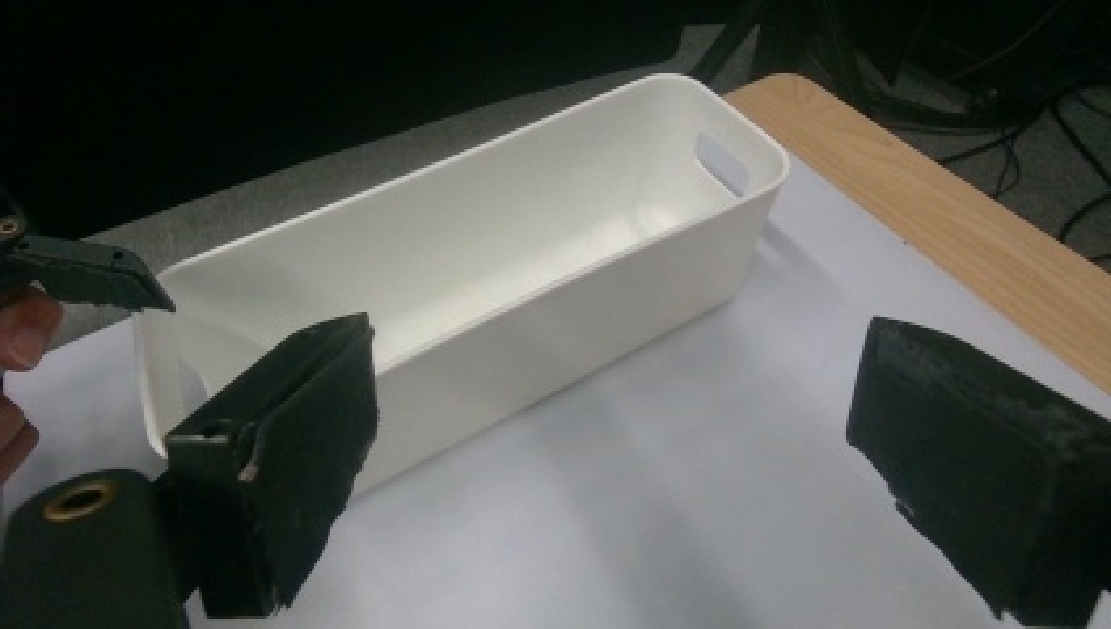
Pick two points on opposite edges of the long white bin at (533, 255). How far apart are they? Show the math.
Physical size: about 12.2 cm
Edges: (418, 171), (513, 410)
Apparent size = sqrt((513 - 418)^2 + (410 - 171)^2) = 257 px
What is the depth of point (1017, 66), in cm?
126.9
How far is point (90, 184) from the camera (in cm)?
106.0
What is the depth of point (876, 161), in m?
0.418
